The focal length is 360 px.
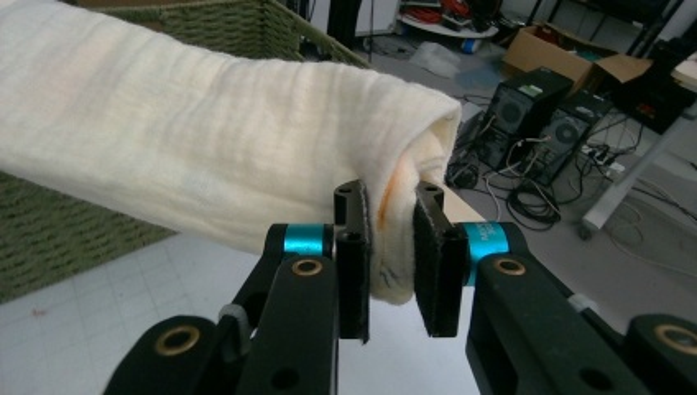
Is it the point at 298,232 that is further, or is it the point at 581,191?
the point at 581,191

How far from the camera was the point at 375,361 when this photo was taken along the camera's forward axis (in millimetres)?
281

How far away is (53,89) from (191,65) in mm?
57

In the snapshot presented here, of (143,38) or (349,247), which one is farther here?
(143,38)

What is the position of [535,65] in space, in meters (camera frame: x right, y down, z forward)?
(1.178, -0.835, 2.224)

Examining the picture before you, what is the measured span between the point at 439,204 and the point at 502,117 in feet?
5.115

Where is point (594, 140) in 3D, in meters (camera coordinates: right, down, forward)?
(1.288, -0.300, 1.848)

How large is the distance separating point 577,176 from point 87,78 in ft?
6.433

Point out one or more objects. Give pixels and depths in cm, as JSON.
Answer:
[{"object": "cloth", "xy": [247, 140], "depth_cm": 13.7}]

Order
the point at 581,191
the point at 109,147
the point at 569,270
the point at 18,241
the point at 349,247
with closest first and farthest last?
the point at 349,247 → the point at 109,147 → the point at 18,241 → the point at 569,270 → the point at 581,191

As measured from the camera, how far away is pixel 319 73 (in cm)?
14.7

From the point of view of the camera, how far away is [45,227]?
0.819ft

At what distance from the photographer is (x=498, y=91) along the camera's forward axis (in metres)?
1.461

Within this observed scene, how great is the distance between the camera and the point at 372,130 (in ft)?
0.396

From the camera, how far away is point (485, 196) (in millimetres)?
1494

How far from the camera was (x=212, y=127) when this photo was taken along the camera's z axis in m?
0.141

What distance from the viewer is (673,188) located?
1.732 metres

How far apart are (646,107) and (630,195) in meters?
0.924
